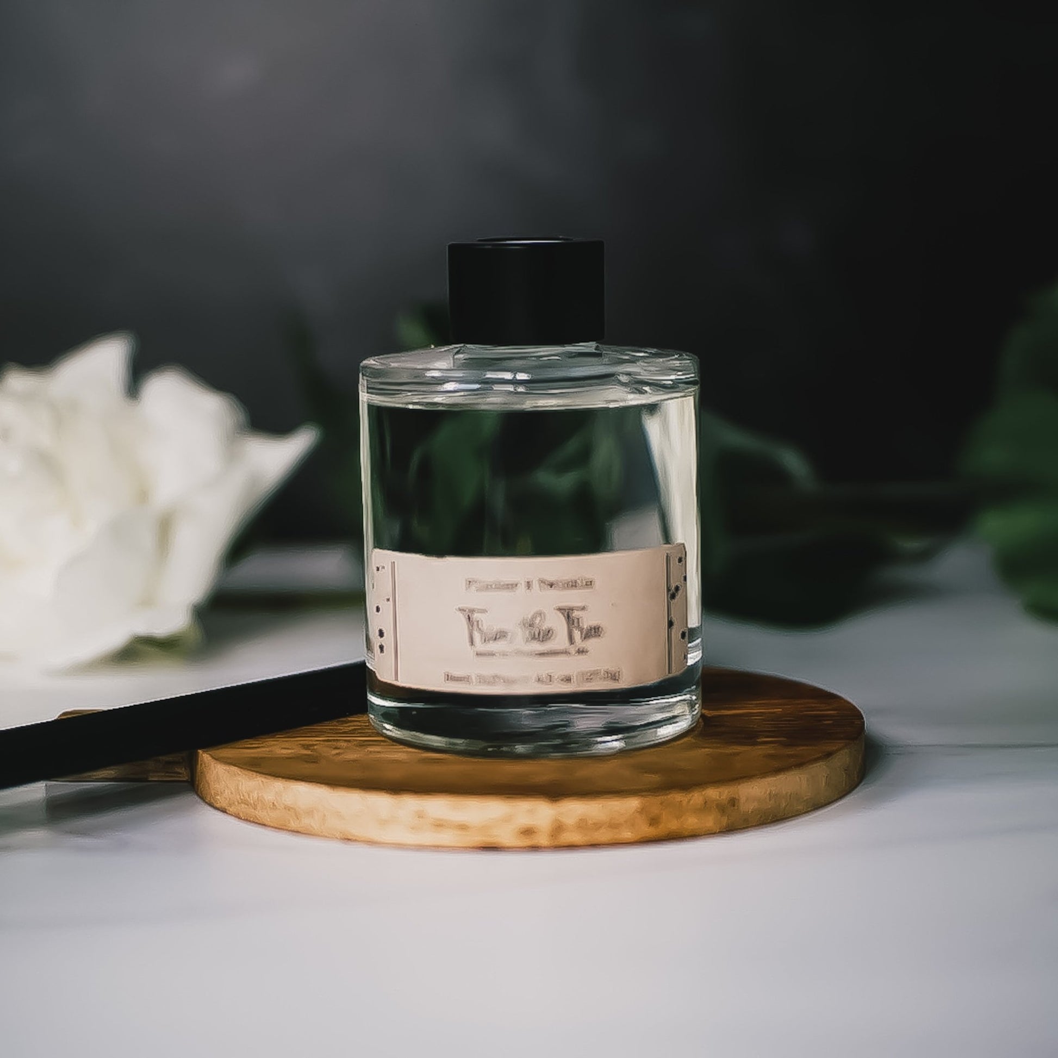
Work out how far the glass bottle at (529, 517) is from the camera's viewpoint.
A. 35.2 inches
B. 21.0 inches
B.
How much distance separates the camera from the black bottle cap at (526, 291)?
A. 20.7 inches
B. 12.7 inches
A.
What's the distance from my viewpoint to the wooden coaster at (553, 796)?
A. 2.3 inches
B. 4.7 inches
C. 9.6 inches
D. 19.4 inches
D.
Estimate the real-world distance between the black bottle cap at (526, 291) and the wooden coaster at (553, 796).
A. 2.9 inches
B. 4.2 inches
B.
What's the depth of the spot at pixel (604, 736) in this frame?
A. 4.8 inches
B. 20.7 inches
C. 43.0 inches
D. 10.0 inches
B.
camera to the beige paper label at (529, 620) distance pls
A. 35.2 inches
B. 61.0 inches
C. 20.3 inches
C.
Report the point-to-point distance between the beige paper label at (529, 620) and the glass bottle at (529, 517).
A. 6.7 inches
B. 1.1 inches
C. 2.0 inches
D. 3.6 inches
B.
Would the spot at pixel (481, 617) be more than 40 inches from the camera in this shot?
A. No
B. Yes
A.
